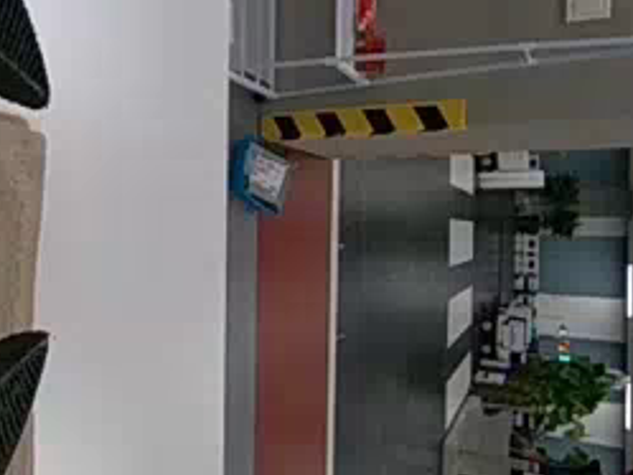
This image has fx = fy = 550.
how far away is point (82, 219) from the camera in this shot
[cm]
Approximately 35.3 centimetres.

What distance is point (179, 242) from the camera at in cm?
Approximately 45.1 centimetres.

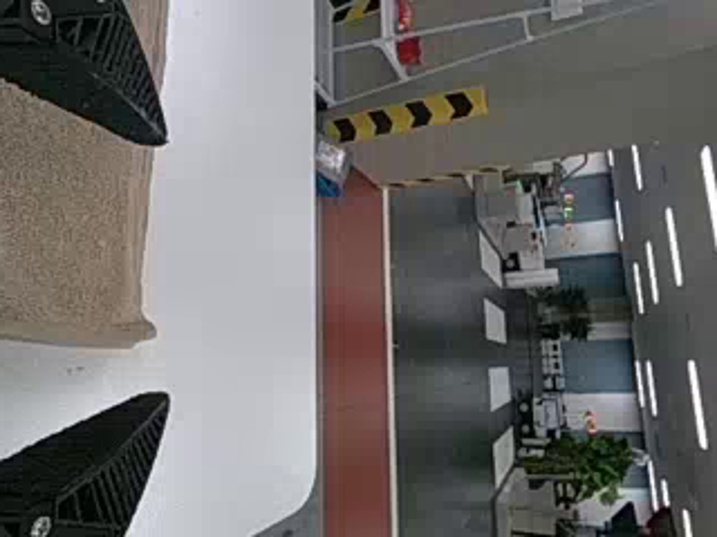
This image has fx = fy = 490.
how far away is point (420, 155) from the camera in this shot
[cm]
Approximately 258.9 centimetres.

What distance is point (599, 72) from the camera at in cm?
Approximately 191.0 centimetres.

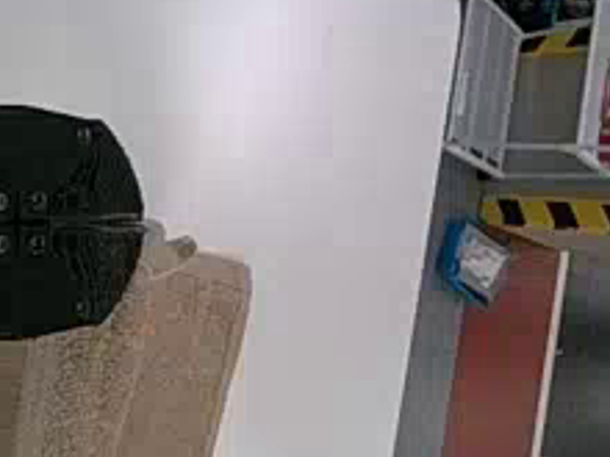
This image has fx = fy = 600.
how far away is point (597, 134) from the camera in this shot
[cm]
Approximately 166.2 centimetres.

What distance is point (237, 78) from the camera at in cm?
Approximately 35.7 centimetres.

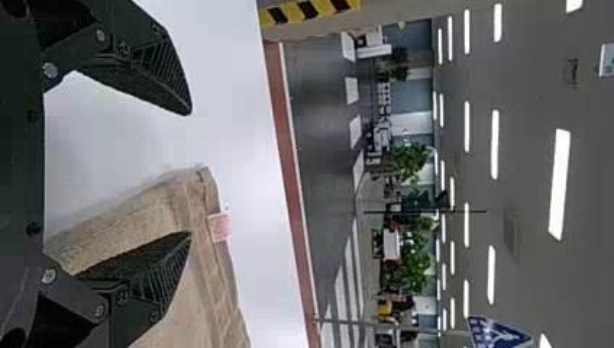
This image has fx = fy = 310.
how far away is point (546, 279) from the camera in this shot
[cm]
Approximately 386.5 centimetres.

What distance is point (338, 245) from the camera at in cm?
Approximately 485.4 centimetres.

